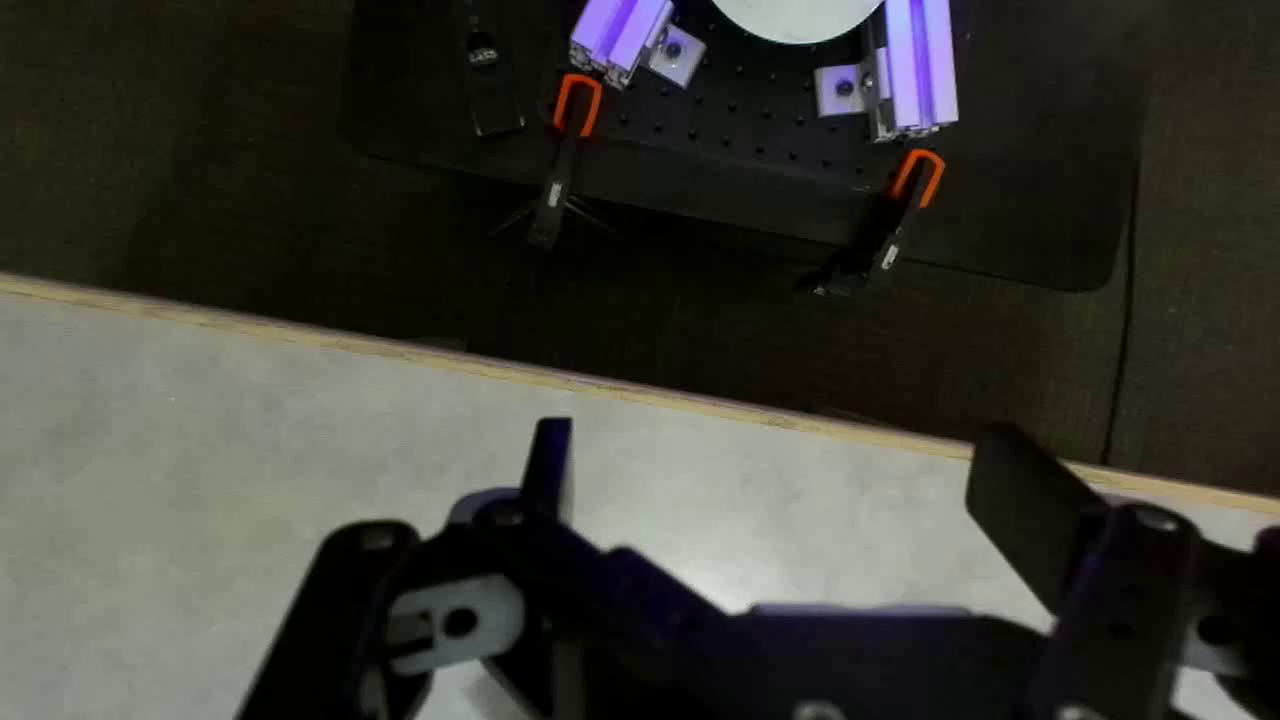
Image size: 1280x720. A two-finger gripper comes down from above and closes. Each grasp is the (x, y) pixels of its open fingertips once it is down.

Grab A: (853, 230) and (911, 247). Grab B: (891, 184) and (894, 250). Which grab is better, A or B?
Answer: A

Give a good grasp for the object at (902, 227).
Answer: [[864, 204], [921, 230]]

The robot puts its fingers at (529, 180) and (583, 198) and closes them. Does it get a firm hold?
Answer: Yes

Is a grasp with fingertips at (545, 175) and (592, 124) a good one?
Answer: No

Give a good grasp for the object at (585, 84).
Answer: [[541, 142], [594, 157]]

